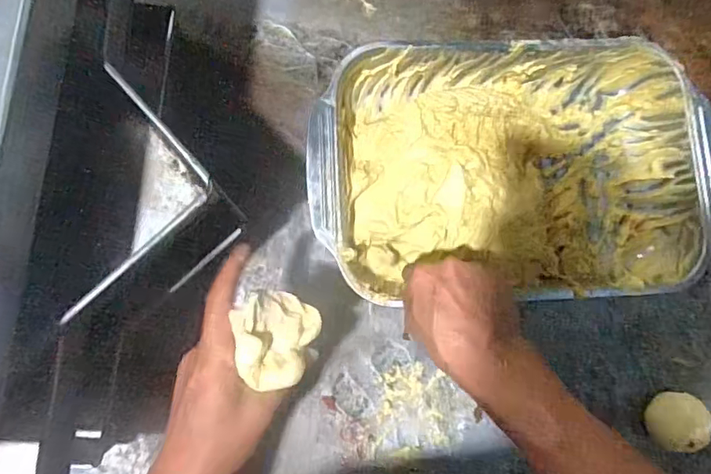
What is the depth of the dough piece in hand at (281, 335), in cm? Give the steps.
Endpoints: (273, 289), (273, 391)
True size ≈ 7.7 cm
Apparent size = 391 - 289 = 102 px
Focal length ≈ 510 px
Depth = focal length × true size / apparent size = 510 × 7.7 / 102 = 38.5 cm
